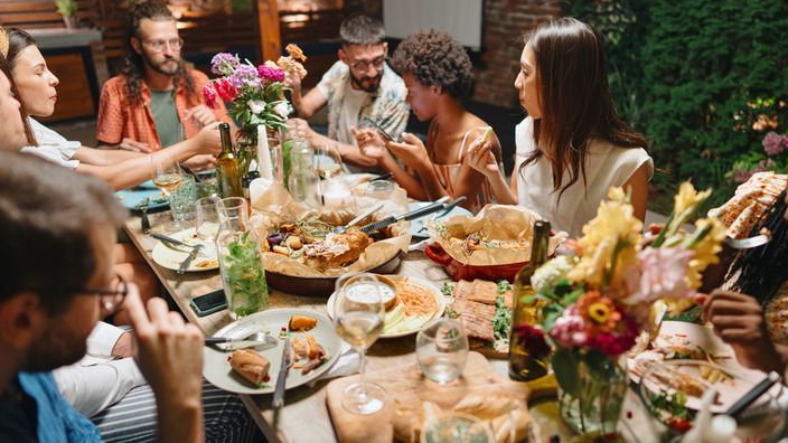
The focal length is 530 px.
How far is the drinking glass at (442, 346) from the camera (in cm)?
107.3
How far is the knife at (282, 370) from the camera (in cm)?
115.5
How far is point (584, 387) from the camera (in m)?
0.957
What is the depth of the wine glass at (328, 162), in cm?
228.1
